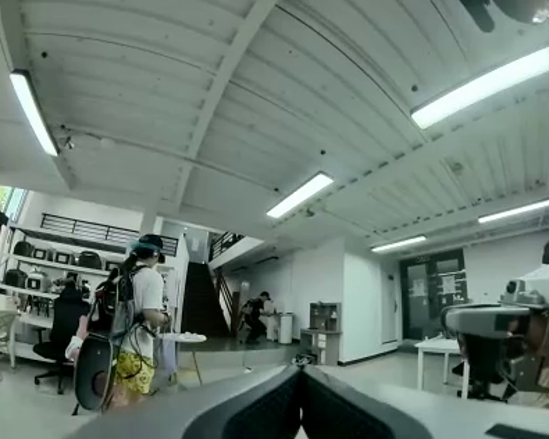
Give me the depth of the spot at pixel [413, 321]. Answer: 4.44 meters
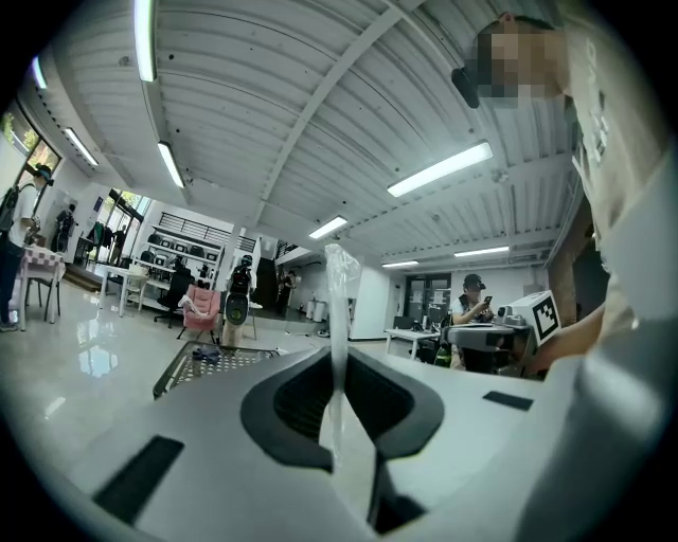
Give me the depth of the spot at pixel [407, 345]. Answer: 4.72 meters
